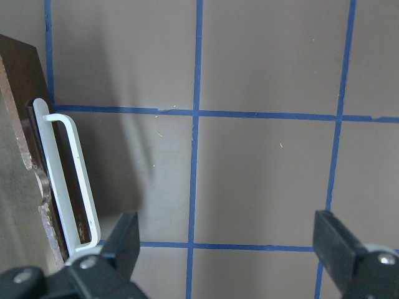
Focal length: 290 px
- what is distance between the surface at (115,157) and the surface at (17,79)
(in millimetres) Tell me briefly.
- Roughly 190 mm in a straight line.
- Of the surface at (358,245) and the surface at (250,98), which lies nearer to the camera? Tell me briefly.
- Going with the surface at (358,245).
- The surface at (115,157) is less than 700 mm from camera, true? Write 1 for yes and 0 for no.
- 1
